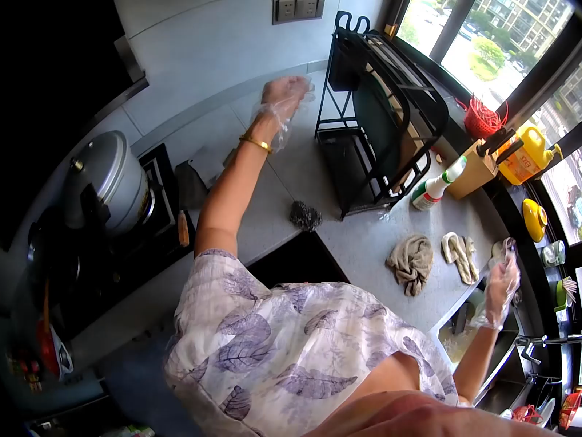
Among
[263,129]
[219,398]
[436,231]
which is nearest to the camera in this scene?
[219,398]

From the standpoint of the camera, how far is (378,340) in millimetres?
202

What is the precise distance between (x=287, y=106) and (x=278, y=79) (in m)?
0.066

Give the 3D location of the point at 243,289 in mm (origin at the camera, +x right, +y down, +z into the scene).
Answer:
(-56, 80, 248)

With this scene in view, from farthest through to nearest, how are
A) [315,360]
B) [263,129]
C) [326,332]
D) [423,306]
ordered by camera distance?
[423,306] > [263,129] > [326,332] > [315,360]

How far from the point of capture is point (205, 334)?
14.4 cm

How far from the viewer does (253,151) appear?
1.096 ft

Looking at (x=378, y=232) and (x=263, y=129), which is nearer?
(x=263, y=129)

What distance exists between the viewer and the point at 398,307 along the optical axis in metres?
0.527

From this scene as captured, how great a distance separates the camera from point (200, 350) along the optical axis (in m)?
0.134

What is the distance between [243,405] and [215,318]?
0.083 meters

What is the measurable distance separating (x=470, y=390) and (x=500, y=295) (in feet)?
0.657

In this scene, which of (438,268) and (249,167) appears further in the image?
(438,268)

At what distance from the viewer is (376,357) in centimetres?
17.7

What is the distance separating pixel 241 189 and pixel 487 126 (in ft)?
2.529

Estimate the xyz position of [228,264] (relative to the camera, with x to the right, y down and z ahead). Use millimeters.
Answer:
(-80, 56, 273)

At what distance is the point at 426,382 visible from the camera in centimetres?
17.6

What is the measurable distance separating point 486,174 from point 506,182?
194 millimetres

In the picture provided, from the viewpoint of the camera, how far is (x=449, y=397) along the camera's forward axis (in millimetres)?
173

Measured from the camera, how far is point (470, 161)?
46.1 centimetres

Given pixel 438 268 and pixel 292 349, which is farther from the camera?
pixel 438 268

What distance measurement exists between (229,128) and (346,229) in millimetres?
541

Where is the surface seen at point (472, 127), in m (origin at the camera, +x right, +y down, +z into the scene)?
(0.601, -0.325, 0.530)
